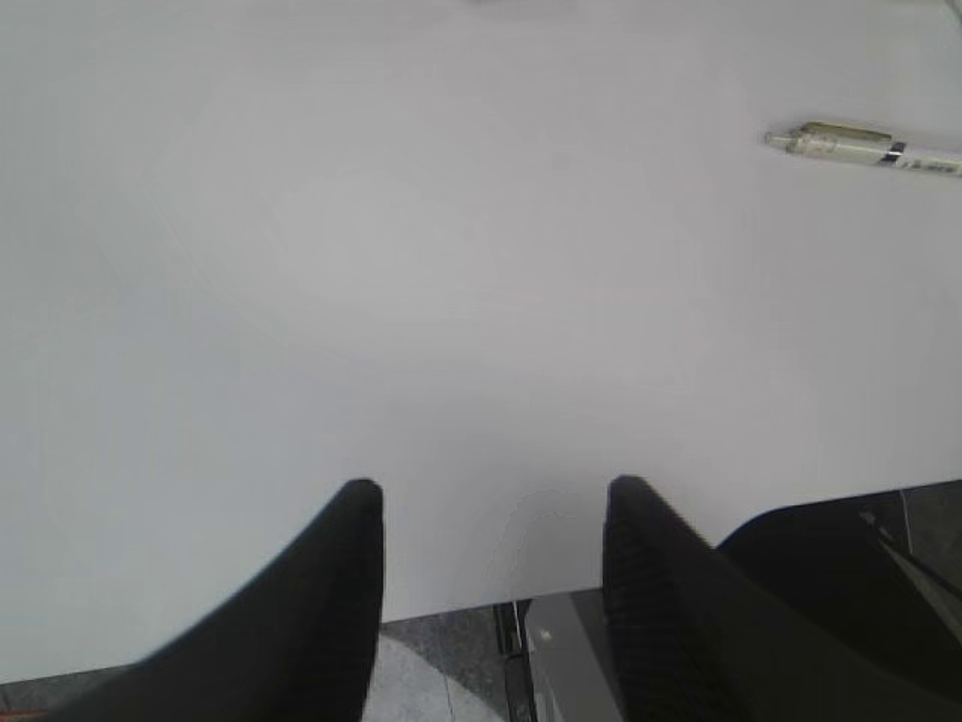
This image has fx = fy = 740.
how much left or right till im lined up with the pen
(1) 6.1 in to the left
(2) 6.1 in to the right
2
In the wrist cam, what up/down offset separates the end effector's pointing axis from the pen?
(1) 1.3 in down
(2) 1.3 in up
2
